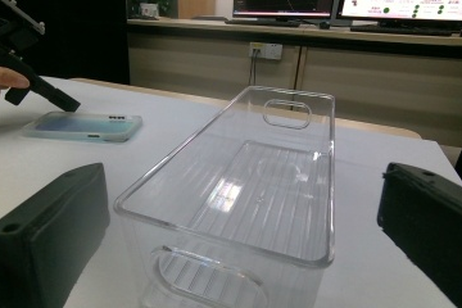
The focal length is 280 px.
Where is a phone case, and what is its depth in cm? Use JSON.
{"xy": [83, 127], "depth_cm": 38.4}
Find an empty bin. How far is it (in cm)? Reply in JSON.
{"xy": [248, 186], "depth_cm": 27.9}
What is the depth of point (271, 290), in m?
0.121
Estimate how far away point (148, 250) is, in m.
0.140
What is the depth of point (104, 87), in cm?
57.6
